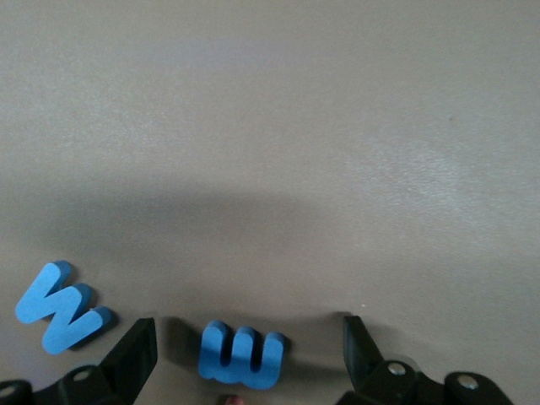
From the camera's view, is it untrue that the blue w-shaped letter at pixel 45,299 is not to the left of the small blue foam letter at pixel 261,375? yes
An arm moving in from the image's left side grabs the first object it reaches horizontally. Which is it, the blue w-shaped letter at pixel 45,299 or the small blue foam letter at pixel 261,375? the blue w-shaped letter
